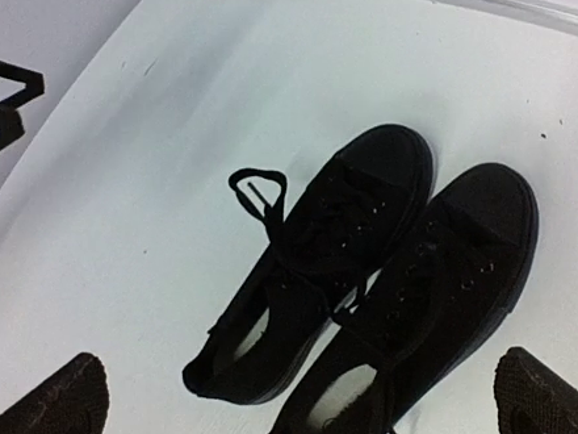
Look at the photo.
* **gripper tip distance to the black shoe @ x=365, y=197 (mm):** 227
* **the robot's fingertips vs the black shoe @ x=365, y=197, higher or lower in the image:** lower
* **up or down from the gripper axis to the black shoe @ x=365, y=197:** down
